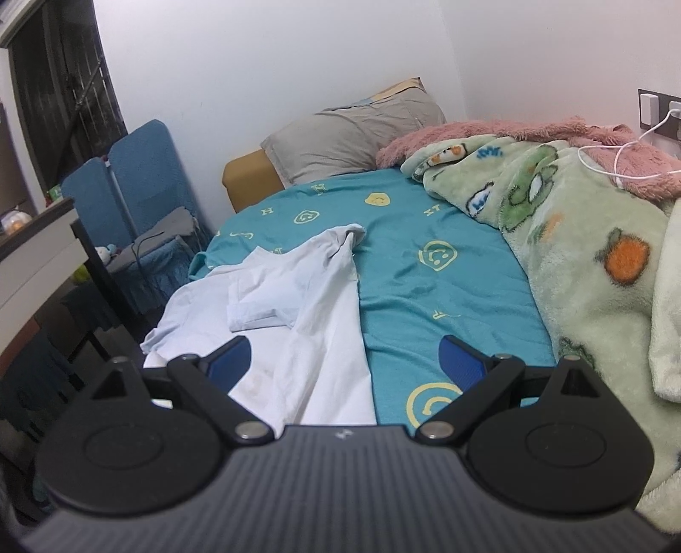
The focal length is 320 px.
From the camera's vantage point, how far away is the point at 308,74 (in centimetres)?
115.6

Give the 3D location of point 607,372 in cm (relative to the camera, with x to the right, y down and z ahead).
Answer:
(21.5, 8.9, 18.2)

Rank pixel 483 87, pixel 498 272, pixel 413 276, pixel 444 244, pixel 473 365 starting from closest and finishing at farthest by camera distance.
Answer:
pixel 473 365 → pixel 498 272 → pixel 413 276 → pixel 444 244 → pixel 483 87

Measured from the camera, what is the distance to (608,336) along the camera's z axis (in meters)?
0.198

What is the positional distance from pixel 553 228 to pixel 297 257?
1.432ft

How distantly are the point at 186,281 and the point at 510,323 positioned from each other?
1.118m

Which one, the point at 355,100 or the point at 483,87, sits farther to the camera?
the point at 355,100

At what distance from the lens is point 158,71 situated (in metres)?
1.068

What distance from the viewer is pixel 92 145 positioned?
1.270 metres

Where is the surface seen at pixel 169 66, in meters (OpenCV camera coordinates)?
(-0.806, -0.905, 1.065)

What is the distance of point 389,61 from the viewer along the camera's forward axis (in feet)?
3.762

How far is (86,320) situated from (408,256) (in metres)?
1.471

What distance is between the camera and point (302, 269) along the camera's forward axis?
561 mm

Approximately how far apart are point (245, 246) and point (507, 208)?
0.611 m

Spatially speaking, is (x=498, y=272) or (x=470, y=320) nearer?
(x=470, y=320)

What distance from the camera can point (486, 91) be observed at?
1.020 metres

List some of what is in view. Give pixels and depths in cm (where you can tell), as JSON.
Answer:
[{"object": "sheet", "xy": [426, 277], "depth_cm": 50.9}, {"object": "white charger cable", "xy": [613, 162]}, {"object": "desk", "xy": [38, 251]}, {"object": "grey pillow", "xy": [349, 132], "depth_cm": 108.7}, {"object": "green fleece blanket", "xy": [596, 264], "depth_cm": 23.4}]

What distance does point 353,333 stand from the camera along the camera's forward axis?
15.46 inches
